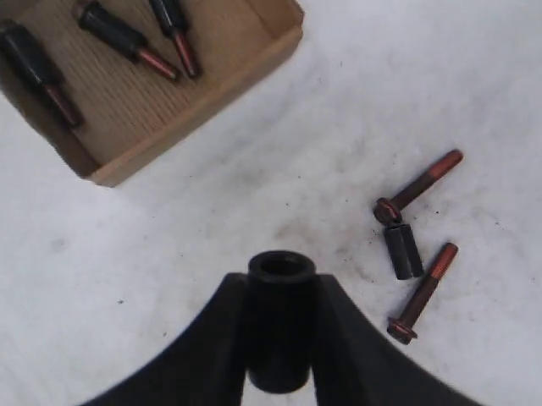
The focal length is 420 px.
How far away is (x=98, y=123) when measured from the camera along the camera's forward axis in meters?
0.268

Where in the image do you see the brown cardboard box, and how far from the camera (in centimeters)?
(204, 110), 24.7 centimeters

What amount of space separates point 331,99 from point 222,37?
3.29 inches

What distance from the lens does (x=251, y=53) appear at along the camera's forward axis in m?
0.280

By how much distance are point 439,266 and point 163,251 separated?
0.178 m

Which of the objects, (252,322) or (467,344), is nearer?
(252,322)

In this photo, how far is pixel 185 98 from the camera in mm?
274

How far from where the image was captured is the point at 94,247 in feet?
0.863

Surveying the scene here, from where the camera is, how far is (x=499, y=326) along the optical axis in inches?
11.06

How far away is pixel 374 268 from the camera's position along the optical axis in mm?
277

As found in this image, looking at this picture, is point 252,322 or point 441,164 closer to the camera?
point 252,322

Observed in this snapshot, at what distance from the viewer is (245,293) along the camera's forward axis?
0.336 feet

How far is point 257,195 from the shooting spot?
27.4 centimetres

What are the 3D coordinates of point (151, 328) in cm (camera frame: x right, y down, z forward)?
(-7.5, 9.0, 26.2)

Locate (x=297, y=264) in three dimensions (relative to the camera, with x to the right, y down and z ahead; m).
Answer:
(0.007, 0.022, 0.114)

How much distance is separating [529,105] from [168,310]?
281 mm

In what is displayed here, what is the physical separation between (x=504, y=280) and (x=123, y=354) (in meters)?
0.252

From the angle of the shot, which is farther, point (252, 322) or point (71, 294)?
point (71, 294)

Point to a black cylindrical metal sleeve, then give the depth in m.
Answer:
[279,338], 0.105 m
